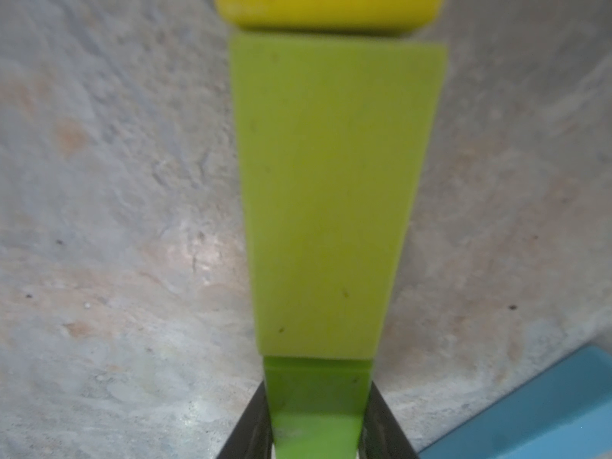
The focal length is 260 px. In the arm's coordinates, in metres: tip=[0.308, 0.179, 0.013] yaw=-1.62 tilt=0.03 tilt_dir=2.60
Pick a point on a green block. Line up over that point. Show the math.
Green block: pixel (317, 409)
Where the gripper would land: (317, 390)
Gap right in the image ≈ 0.000 m
Gap up in the image ≈ 0.013 m, ignoring height (the point only appears below the landing spot because of the viewpoint)
Image right, in the arm's axes = (cos(yaw), sin(yaw)) = (cos(-1.62), sin(-1.62)) = (-0.049, -0.999)
Image up, in the arm's axes = (-sin(yaw), cos(yaw)) = (0.999, -0.049)
Move = gap right × image right + gap up × image up = 0.000 × (-0.049, -0.999) + 0.013 × (0.999, -0.049) = (0.013, -0.001) m
Goal = tip + move = (0.308, 0.179) + (0.013, -0.001) = (0.321, 0.178) m
Length of the move = √(0.013² + (-0.001)²) = 0.013 m
Lined up to begin with (within 0.02 m)? 0.013 < 0.02, so yes
